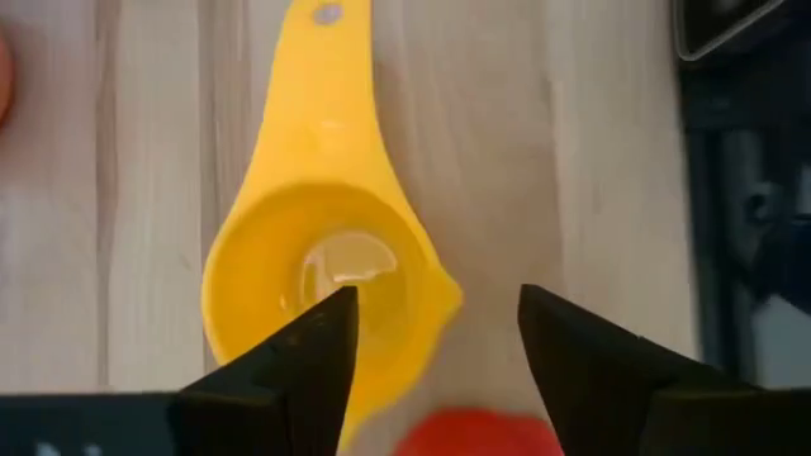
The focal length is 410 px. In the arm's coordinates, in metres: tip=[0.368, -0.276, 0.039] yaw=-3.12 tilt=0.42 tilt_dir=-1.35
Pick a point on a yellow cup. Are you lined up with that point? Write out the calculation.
Yellow cup: pixel (322, 232)
Going straight down, the gripper lands at: (446, 303)
Offset right in the image ≈ -0.046 m
Offset up in the image ≈ 0.022 m
Image right, in the arm's axes = (cos(yaw), sin(yaw)) = (cos(-3.12), sin(-3.12)) = (-1.000, -0.022)
Image up, in the arm's axes = (-sin(yaw), cos(yaw)) = (0.022, -1.000)
Move = offset right × image right + offset up × image up = -0.046 × (-1.000, -0.022) + 0.022 × (0.022, -1.000) = (0.046, -0.021) m
Goal = tip + move = (0.368, -0.276) + (0.046, -0.021) = (0.414, -0.297) m
Distance to move = √(0.046² + (-0.021)²) = 0.051 m
Lined up (within 0.02 m)? 0.051 ≥ 0.02, so no
